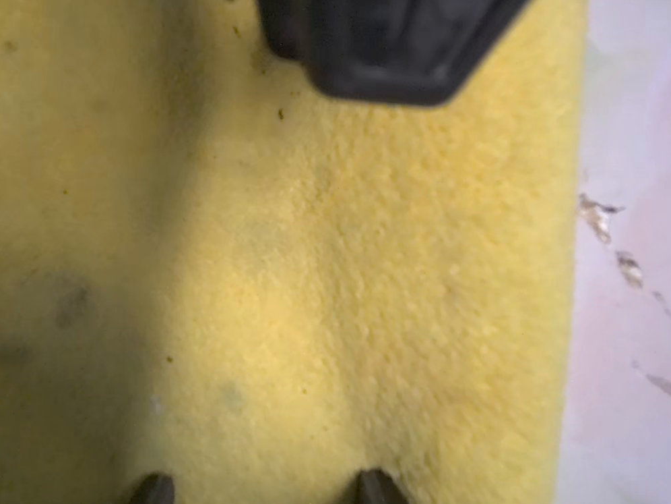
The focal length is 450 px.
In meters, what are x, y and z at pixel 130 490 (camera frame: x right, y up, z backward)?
(-0.041, -0.044, -0.088)

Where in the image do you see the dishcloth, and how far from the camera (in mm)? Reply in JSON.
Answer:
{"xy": [226, 246], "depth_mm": 92}

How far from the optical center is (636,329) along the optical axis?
4.06 inches

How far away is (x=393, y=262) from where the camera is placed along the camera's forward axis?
9.2 centimetres

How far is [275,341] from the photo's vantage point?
9.2 cm

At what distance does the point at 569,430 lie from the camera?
10.5 centimetres

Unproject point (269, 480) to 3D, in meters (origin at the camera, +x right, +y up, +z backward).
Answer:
(-0.014, -0.042, -0.092)

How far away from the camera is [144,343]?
0.09 metres

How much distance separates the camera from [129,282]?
8.9 cm

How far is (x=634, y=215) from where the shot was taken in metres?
0.10

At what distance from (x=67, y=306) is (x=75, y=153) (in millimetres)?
31

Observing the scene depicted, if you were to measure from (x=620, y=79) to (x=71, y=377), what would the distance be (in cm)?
12.5

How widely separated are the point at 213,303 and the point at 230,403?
0.062 feet

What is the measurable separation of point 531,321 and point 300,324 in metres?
0.04

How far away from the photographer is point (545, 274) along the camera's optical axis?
0.318ft
